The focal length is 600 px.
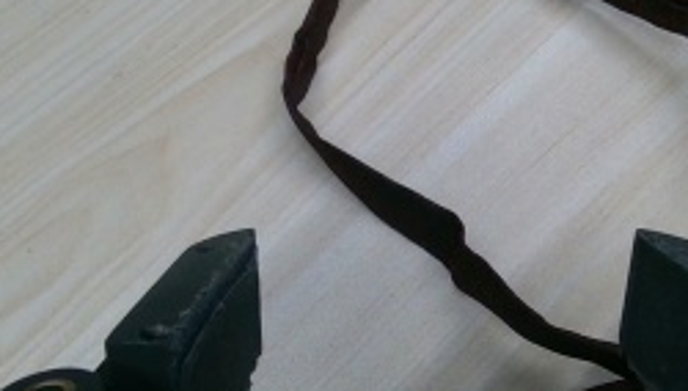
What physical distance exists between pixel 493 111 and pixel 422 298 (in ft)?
0.194

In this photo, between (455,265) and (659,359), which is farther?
(455,265)

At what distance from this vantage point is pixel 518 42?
7.09 inches

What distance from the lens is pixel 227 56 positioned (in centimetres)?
19.7

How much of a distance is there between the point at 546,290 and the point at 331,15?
0.110 meters

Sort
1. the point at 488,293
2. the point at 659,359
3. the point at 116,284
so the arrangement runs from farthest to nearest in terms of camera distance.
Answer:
the point at 116,284
the point at 488,293
the point at 659,359

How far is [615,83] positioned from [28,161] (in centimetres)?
17.7

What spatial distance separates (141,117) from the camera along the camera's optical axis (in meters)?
0.192

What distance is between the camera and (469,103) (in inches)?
6.84

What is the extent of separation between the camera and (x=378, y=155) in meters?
0.171

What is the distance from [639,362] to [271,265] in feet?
0.322

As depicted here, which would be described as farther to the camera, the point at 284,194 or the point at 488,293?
the point at 284,194

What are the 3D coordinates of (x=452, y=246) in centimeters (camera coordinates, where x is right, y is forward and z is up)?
(2.8, 15.2, -1.3)

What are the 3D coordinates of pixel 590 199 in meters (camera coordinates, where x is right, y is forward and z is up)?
(0.066, 0.154, -0.001)

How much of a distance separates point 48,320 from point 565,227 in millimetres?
141

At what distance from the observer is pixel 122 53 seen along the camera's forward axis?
0.206 meters

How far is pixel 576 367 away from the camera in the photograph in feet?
0.448

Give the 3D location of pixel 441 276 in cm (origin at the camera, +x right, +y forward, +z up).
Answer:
(2.5, 15.2, -2.1)

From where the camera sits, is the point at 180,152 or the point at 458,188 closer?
the point at 458,188

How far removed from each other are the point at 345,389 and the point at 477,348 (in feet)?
0.111

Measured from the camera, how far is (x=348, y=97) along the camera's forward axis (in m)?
0.182

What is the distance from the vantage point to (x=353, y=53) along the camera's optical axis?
0.189 meters

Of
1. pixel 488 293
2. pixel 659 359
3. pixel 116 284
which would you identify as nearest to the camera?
pixel 659 359
